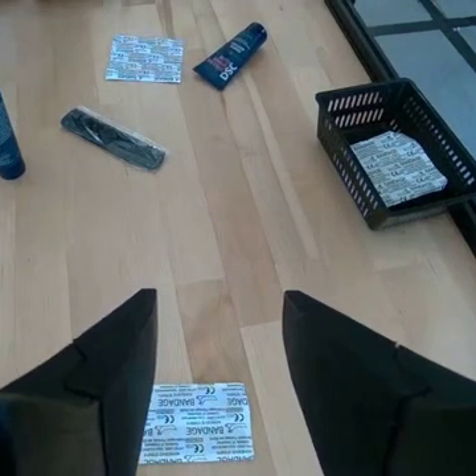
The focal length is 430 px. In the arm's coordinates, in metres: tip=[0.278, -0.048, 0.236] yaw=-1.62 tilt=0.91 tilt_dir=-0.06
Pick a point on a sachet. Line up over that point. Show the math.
Sachet: pixel (193, 423)
Going straight down, the gripper lands at: (193, 434)
Error right in the picture ≈ 0.000 m
Error up in the picture ≈ 0.008 m
Picture right, in the arm's axes = (cos(yaw), sin(yaw)) = (cos(-1.62), sin(-1.62)) = (-0.049, -0.999)
Picture up, in the arm's axes = (-sin(yaw), cos(yaw)) = (0.999, -0.049)
Move = error right × picture right + error up × picture up = 0.000 × (-0.049, -0.999) + 0.008 × (0.999, -0.049) = (0.008, 0.000) m
Target = tip + move = (0.278, -0.048) + (0.008, 0.000) = (0.286, -0.048) m
Distance to move = √(0.008² + 0.000²) = 0.008 m
Lined up before the move (within 0.02 m)? 0.008 < 0.02, so yes
